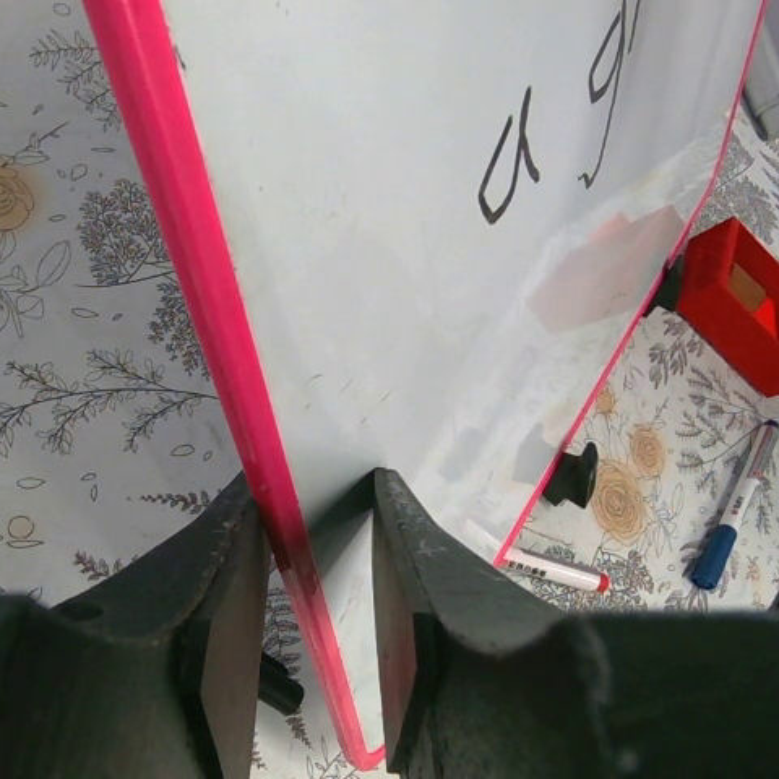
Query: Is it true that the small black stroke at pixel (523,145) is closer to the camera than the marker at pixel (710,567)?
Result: Yes.
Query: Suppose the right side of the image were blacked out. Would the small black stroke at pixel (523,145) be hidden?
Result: Yes.
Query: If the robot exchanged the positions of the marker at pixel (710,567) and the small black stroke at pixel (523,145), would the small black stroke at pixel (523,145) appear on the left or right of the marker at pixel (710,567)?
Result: Right.
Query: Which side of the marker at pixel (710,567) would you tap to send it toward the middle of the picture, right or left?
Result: Right.
